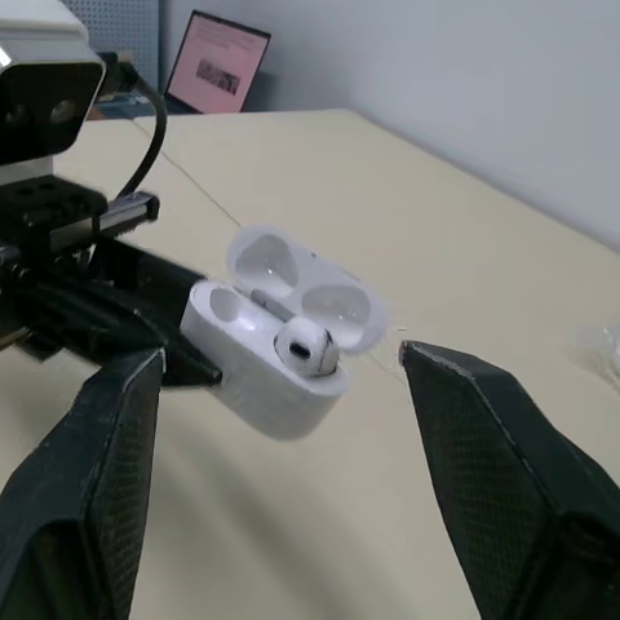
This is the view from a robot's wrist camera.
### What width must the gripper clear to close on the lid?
Somewhere near 1.9 cm.

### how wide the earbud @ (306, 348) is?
roughly 1.6 cm

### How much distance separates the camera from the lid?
It's 14.4 cm away.

